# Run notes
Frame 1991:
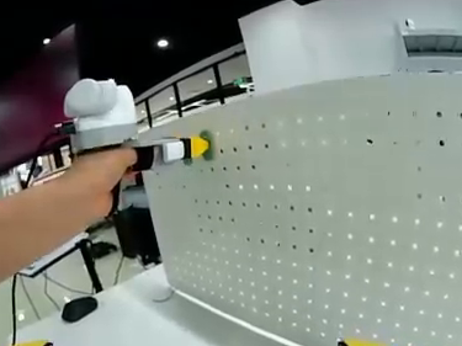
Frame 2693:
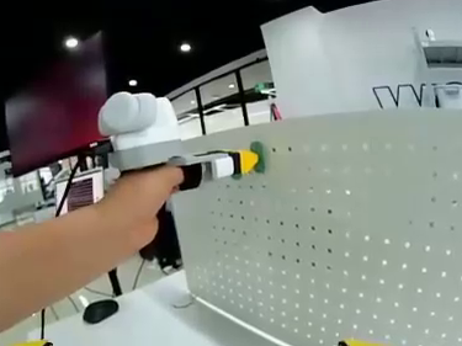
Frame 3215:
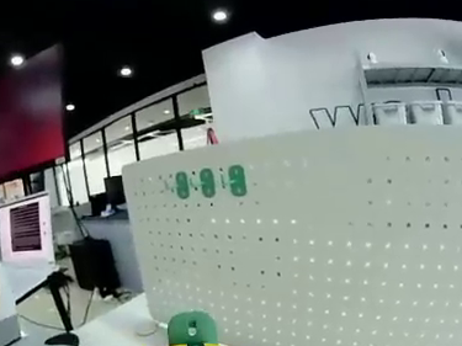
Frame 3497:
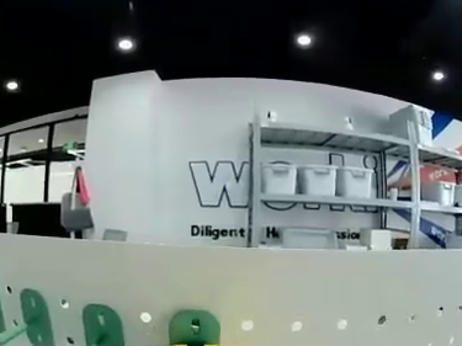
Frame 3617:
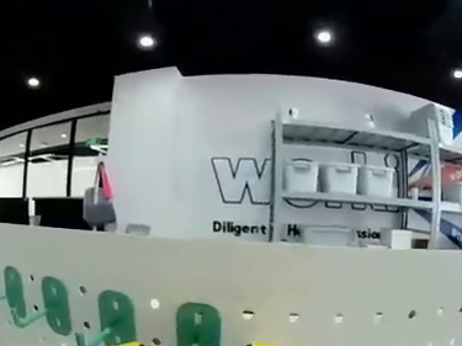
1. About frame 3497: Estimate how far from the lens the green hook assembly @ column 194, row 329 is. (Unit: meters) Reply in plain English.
Somewhere near 0.106 metres.
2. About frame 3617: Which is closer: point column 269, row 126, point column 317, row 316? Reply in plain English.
Should be point column 317, row 316.
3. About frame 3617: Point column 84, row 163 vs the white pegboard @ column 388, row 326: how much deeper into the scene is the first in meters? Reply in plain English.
Just about 3.181 metres.
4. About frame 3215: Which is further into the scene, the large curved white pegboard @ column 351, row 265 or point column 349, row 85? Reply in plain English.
That would be point column 349, row 85.
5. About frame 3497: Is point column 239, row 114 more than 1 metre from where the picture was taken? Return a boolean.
True
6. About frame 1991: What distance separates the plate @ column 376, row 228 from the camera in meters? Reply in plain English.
About 0.243 metres from the camera.
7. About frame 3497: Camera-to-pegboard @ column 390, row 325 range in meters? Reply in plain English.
It's 0.108 metres away.
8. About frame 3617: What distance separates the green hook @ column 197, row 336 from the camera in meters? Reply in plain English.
Depth: 0.121 metres.
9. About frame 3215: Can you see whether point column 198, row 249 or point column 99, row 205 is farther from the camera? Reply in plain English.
Looks like point column 99, row 205.
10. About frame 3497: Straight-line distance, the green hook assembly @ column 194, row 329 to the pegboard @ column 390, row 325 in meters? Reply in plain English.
Around 0.110 metres.
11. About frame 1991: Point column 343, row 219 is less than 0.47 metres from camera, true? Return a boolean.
True
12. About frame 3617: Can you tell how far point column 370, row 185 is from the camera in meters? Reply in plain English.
1.870 metres.
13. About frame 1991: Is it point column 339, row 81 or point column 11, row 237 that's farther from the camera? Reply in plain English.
My answer is point column 339, row 81.
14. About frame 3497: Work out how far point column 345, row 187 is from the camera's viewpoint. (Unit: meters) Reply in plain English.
It's about 1.951 metres away.
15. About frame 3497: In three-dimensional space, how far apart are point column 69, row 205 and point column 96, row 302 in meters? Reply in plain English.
About 2.474 metres apart.
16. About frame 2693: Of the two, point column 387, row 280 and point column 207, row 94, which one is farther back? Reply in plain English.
Point column 207, row 94 is further away.
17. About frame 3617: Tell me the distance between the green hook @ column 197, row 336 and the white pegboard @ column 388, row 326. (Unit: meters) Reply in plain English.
Just about 0.113 metres.
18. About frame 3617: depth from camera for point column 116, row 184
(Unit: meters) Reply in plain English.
I'd estimate 2.466 metres.
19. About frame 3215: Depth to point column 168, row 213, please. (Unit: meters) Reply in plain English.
Maybe 0.449 metres.
